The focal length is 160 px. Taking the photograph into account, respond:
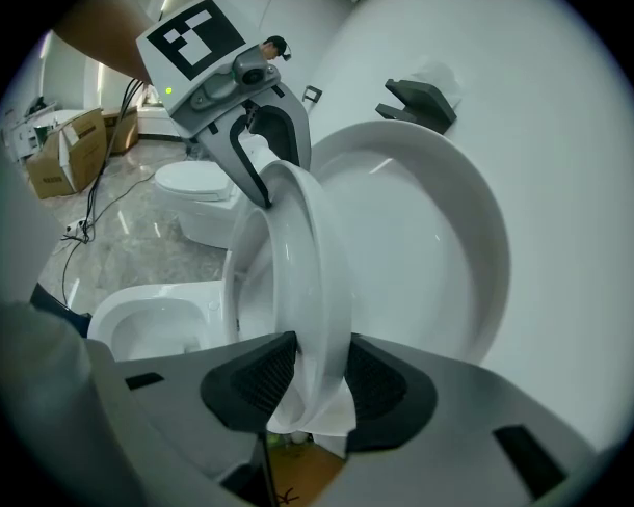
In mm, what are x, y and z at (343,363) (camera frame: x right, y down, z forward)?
(16, 68, 85)

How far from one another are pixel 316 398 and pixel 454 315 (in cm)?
11.0

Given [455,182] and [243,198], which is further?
[243,198]

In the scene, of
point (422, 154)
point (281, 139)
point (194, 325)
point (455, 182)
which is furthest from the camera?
point (194, 325)

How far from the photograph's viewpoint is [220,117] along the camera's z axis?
0.097 m

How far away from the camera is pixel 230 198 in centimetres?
76.4

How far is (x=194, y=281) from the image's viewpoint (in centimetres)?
78.4

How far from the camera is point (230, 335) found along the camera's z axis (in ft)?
1.236

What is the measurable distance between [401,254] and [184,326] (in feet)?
2.328

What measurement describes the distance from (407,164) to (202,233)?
3.652ft

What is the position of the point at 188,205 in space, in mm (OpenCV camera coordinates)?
(-674, -251, 675)

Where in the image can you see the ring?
[300,266]

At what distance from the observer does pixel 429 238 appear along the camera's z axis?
0.364 feet

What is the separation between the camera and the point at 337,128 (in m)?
0.635

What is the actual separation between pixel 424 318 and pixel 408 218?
86 millimetres

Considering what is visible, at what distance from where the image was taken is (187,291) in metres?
0.392

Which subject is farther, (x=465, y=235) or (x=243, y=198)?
(x=243, y=198)

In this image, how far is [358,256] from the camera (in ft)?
0.556
